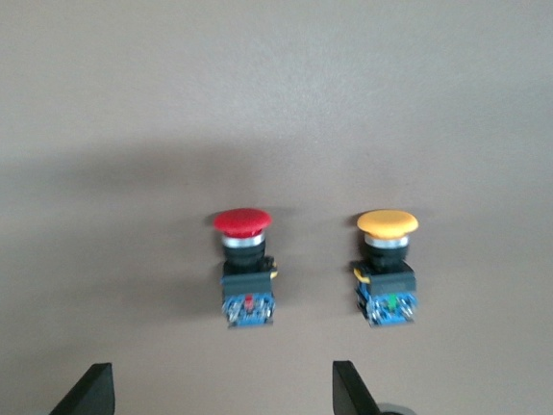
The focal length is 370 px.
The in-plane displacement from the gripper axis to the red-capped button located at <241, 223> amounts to 8 millimetres to the right and 56 millimetres up.
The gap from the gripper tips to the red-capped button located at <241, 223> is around 98 millimetres.
